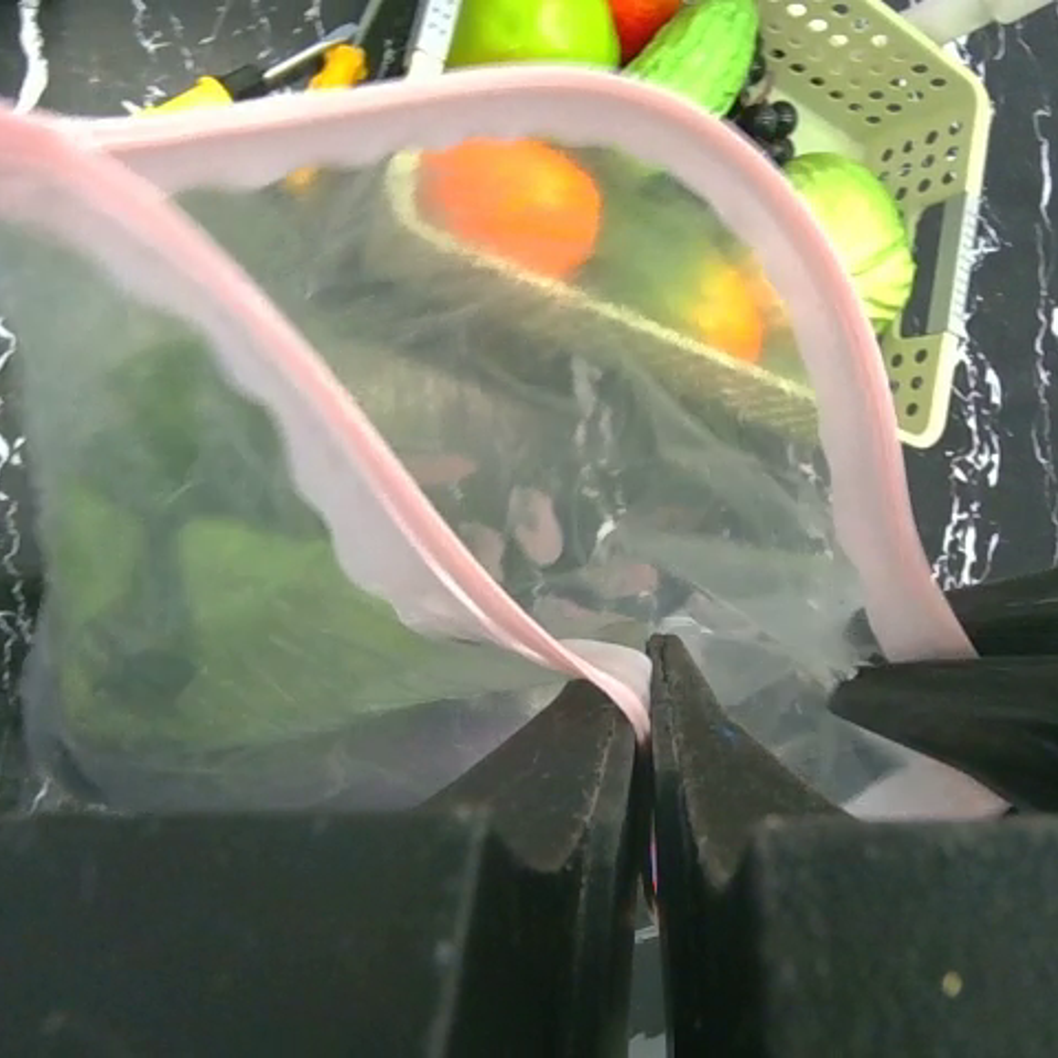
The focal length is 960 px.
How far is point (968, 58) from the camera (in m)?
0.631
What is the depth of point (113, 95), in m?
0.361
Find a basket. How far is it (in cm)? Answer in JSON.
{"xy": [944, 133], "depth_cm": 52.2}
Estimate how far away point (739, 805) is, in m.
0.081
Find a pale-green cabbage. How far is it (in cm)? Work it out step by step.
Position in the image: (858, 219)
Opposite edges: (821, 155), (904, 301)
Apparent size = sqrt((904 - 821)^2 + (301 - 155)^2) = 168 px
Actual size ≈ 8.2 cm
Depth = focal length * actual size / apparent size = 960 * 8.2 / 168 = 46.9 cm
